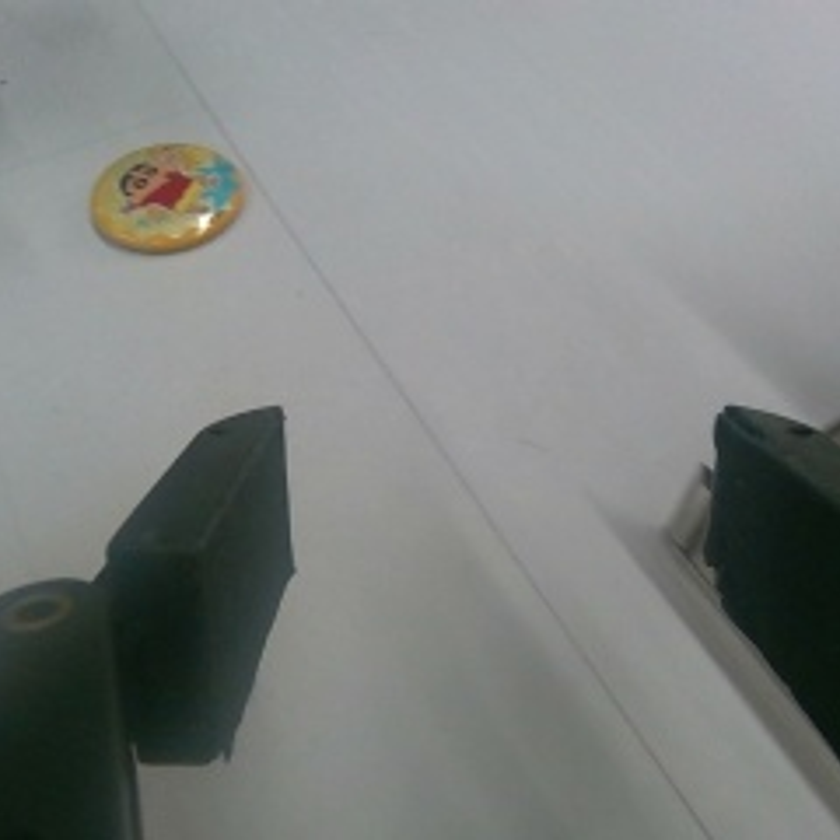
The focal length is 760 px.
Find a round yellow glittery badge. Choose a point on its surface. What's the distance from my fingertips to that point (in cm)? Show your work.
Where the fingertips would meet: pixel (493, 463), depth ≈ 11.2 cm
Round yellow glittery badge: pixel (169, 190), depth ≈ 22.1 cm
Forward = object depth - fingertip depth = 22.1 - 11.2 = 10.9 cm
Right of the fingertips ≈ -8.5 cm
Down from the fingertips ≈ -7.3 cm
Total distance = √(forward² + right² + down²) = √(10.9² + (-8.5)² + (-7.3)²) = 15.6 cm
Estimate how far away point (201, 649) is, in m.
0.070
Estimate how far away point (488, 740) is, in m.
0.145
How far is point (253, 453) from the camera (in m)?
0.087
